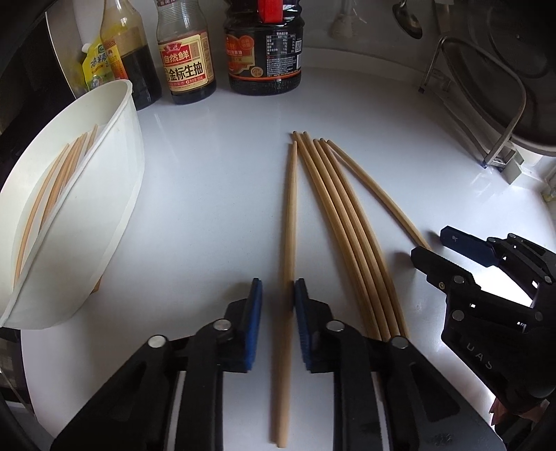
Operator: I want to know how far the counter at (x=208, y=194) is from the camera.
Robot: 16.2 centimeters
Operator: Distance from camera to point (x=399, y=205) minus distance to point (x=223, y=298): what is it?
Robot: 3.3 centimeters
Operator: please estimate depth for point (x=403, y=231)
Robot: 14.9 centimeters
